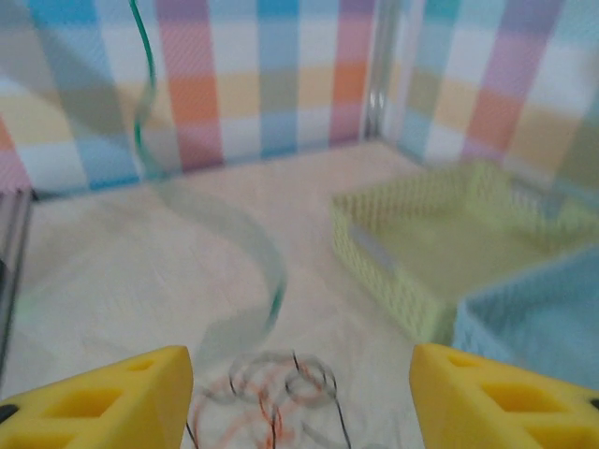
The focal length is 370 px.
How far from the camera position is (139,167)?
71.2 cm

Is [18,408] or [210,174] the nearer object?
[18,408]

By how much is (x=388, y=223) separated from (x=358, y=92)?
1.389 ft

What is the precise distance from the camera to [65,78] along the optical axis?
581 mm

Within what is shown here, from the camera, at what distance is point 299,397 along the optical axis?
340 mm

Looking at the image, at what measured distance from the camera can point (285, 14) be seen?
0.680 meters

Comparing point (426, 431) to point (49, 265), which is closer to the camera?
point (426, 431)

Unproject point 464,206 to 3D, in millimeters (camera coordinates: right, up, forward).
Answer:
(279, 32, 603)

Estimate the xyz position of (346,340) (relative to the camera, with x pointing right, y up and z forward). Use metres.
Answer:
(0.055, -0.123, 0.393)

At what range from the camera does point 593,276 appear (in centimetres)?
42.9

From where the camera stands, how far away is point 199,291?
0.448m

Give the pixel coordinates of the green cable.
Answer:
[279, 297]

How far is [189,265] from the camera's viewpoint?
486 mm

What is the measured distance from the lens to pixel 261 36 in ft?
2.238

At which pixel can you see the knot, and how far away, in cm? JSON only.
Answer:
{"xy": [272, 412], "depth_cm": 32.8}

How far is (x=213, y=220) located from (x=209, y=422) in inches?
12.47

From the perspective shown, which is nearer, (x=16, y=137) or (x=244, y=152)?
(x=16, y=137)

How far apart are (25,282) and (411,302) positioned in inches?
18.15

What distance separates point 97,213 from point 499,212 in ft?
2.063
